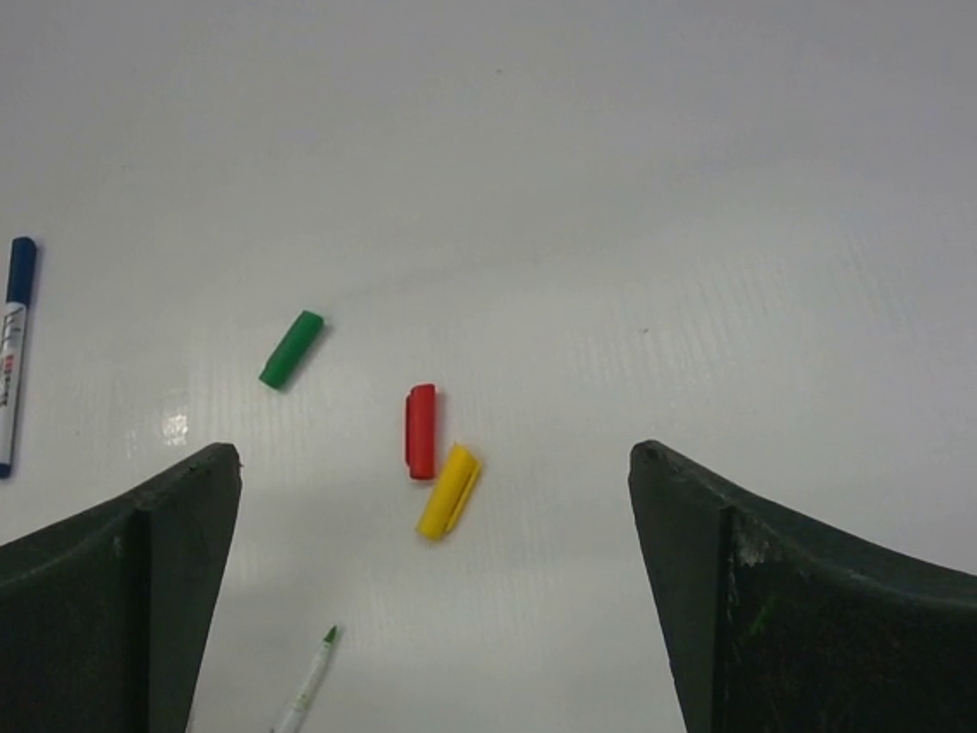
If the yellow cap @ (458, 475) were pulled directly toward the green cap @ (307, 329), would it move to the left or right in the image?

Left.

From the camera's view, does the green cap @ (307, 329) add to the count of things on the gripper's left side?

Yes.

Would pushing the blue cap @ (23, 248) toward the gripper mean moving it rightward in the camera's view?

Yes.

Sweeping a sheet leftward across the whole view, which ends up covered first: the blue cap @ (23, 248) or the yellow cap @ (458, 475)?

The yellow cap.

